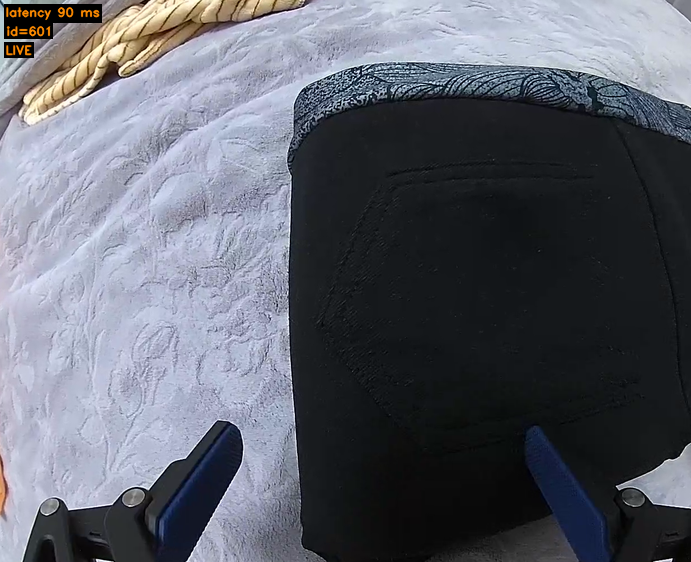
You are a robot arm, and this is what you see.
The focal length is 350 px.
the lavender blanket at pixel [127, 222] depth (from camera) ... 8.4 in.
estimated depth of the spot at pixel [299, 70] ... 9.1 in.
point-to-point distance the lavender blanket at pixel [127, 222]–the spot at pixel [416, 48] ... 9.7 in.
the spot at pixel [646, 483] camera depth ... 3.8 in.
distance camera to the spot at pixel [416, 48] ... 8.6 in.
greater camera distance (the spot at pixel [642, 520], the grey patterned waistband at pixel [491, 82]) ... The grey patterned waistband at pixel [491, 82].
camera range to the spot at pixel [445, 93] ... 5.3 in.
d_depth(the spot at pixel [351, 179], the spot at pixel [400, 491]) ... 1.3 in.
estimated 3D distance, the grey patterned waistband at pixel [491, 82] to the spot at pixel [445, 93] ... 1.0 in.
